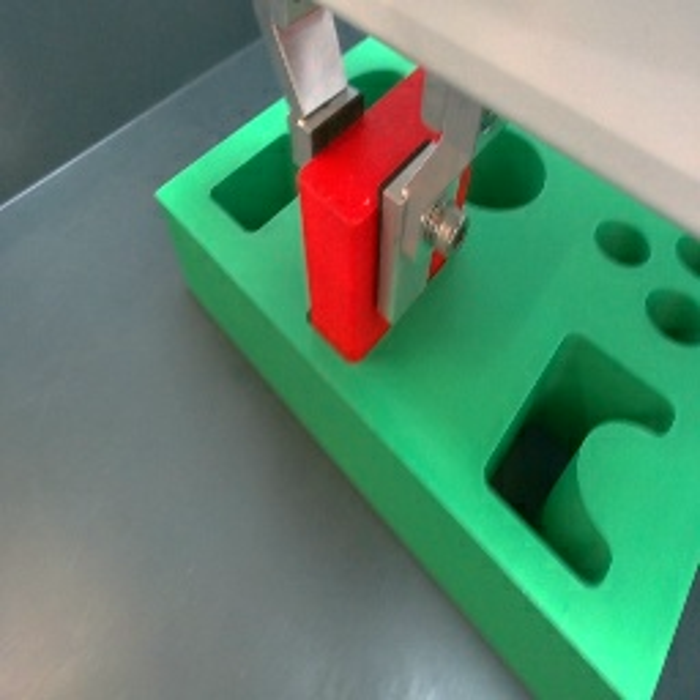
Relative to the camera, the spot at [94, 591] sits at a depth of 16.7 cm.
The vector from the spot at [165, 97] to the spot at [531, 679] has a length of 36.8 cm.
From the camera's viewpoint, the farther of the spot at [343, 236] and the spot at [75, 499] is the spot at [75, 499].
Measured from the camera, the spot at [367, 302] is 14.2 cm away.
Seen from the camera, the spot at [165, 97] lies at a depth of 33.8 cm.
The extra depth of the spot at [365, 501] over the spot at [531, 679] is 4.1 cm.
The 3D distance between the spot at [367, 302] and the spot at [75, 499] comes to 14.6 cm.
distance from the spot at [365, 501] to the spot at [343, 236] is roughly 9.4 cm
